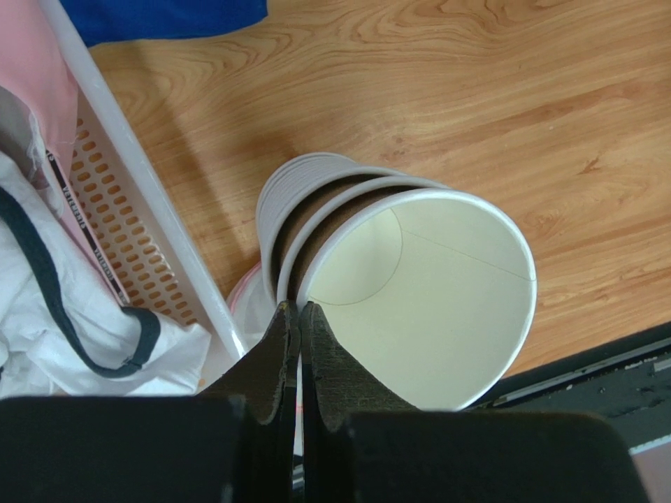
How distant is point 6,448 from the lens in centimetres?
2.9

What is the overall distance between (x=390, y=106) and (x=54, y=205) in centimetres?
27.6

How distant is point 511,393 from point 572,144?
0.899ft

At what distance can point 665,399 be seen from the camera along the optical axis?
55.9cm

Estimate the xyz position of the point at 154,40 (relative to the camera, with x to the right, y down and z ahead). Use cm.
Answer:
(-14.0, -16.3, 34.0)

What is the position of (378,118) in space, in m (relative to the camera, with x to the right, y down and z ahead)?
(0.036, -0.115, 0.395)

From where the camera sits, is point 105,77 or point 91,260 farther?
point 105,77

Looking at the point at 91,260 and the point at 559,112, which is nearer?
the point at 91,260

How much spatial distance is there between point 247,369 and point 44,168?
0.779 ft

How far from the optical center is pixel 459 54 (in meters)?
0.395

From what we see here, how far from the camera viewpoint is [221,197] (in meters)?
0.385

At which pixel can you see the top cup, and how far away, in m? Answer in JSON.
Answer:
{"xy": [423, 304], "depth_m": 0.206}

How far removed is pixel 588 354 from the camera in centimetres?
52.5

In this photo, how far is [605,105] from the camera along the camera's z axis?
1.437ft

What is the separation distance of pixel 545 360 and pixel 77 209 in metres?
0.481

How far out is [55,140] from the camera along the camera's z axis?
0.243 metres

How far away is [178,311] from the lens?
0.395 m

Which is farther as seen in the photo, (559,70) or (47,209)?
(559,70)
